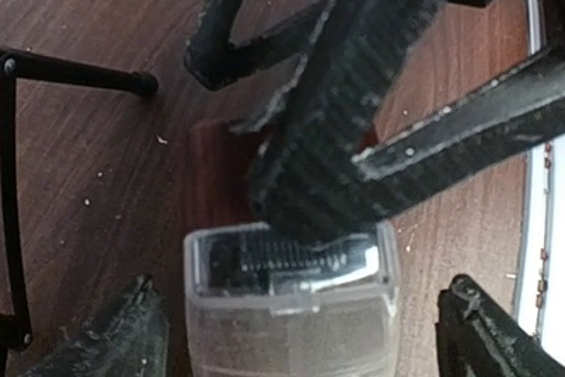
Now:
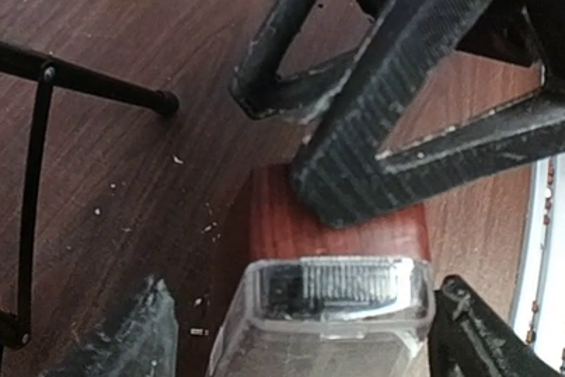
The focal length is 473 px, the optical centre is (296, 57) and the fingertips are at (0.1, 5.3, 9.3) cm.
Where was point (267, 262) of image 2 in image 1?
[202, 232]
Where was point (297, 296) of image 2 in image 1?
[237, 268]
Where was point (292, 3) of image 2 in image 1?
out of view
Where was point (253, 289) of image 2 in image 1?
[191, 264]
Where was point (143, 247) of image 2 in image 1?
[136, 233]
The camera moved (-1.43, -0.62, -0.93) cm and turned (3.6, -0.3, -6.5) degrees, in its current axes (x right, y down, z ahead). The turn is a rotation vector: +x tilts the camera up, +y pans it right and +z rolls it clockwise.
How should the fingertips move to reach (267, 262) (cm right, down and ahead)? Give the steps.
Match in image 1: (202, 232)
Lens distortion: large, but it mostly cancels out here
With the camera's turn undone = (202, 232) rotated by (-3.6, 0.3, 6.5) degrees = (181, 254)
Disparity in x = 181 - 267 = -86 px
Pixels from centre = 181 - 296 = -115 px
Depth = (focal length * move right - pixels from centre * move ahead) / disparity = (473 * (-1.43) - (-115) * (-0.93)) / (-86) = (-676.39 - 106.95) / (-86) = -783.34 / (-86) = 9.1 cm
Right of the camera ~ -0.6 cm
Down from the camera ~ 4.2 cm
From the fingertips = (right, down, depth) - fingertips = (-0.6, 4.2, 9.1) - (0.1, 5.3, 9.3) = (-0.7, -1.1, -0.2) cm
Between the fingers? maybe
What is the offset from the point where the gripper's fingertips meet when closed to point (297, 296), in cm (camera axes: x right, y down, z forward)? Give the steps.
Match in image 1: (237, 268)
Lens distortion: large, but it mostly cancels out here
With the camera's turn undone = (237, 268) rotated by (-3.6, 0.3, 6.5) degrees = (212, 296)
Disparity in x = 212 - 297 = -85 px
Pixels from centre = 212 - 296 = -84 px
Depth = (focal length * move right - pixels from centre * move ahead) / disparity = (473 * (-1.43) - (-84) * (-0.93)) / (-85) = (-676.39 - 78.12) / (-85) = -754.51 / (-85) = 8.9 cm
Right of the camera ~ 0.0 cm
Down from the camera ~ 4.9 cm
From the fingertips = (right, down, depth) - fingertips = (0.0, 4.9, 8.9) - (0.1, 5.3, 9.3) = (-0.1, -0.4, -0.4) cm
Between the fingers? yes
